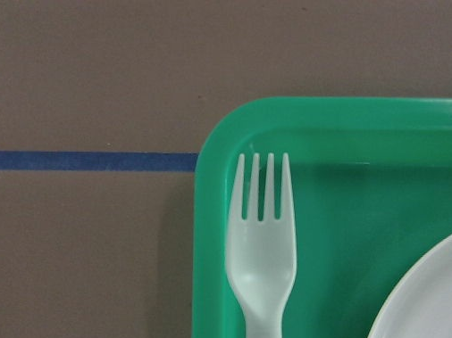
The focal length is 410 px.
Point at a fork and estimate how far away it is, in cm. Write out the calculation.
Pixel: (261, 244)
Edge pixels: (233, 290), (290, 290)
Span in the image = 290 − 233 = 57 px
Real span ≈ 2.1 cm
Distance from the camera = focal length × real span / span in the image = 410 × 2.1 / 57 = 15.1 cm
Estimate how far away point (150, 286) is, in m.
0.211
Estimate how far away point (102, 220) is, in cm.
21.3
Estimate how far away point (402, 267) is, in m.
0.208
